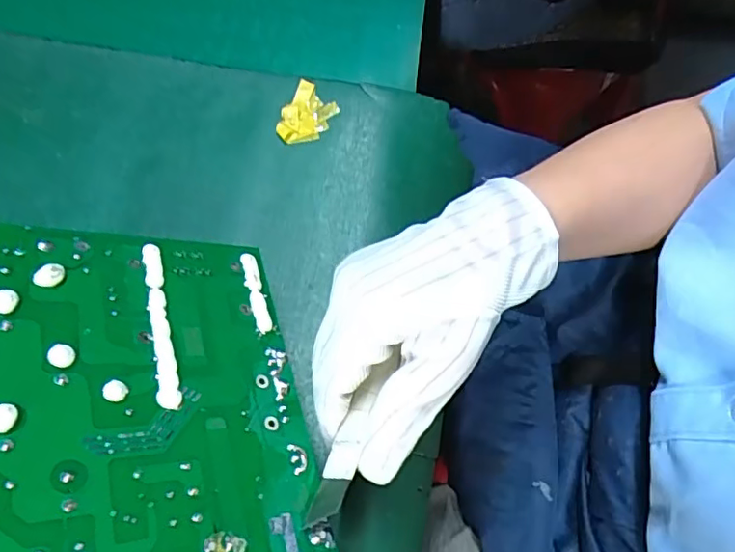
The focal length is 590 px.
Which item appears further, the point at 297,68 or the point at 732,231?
the point at 297,68

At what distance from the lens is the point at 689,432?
0.302m

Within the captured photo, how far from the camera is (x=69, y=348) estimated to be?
9.32 inches

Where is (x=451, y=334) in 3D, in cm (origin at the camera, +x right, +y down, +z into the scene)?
(3.6, 2.5, 25.4)

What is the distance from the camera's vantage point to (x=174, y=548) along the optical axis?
8.55 inches

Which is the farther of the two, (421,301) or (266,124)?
(266,124)

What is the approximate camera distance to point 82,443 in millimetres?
221

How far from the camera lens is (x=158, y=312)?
0.878 ft

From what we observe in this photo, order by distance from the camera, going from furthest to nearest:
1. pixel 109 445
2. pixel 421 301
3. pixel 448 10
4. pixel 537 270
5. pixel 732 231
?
1. pixel 448 10
2. pixel 732 231
3. pixel 537 270
4. pixel 421 301
5. pixel 109 445

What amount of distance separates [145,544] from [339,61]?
35.9 cm

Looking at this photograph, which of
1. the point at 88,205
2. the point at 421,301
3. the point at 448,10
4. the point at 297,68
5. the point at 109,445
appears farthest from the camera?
the point at 448,10

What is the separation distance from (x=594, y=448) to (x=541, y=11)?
56.3 cm

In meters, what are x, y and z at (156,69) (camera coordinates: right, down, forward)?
(-0.153, -0.150, 0.428)

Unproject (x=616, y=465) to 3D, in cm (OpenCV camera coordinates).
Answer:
(16.7, 12.7, 39.3)

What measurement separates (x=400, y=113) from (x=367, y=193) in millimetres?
73

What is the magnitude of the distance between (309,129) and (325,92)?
35 millimetres

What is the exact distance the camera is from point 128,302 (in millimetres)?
265

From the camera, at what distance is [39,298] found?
0.243 m

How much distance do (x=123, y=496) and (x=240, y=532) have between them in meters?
0.047

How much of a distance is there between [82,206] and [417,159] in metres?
0.228

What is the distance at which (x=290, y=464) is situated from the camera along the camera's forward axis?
261 mm

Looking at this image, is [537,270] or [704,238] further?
[704,238]

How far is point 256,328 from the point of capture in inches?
11.57
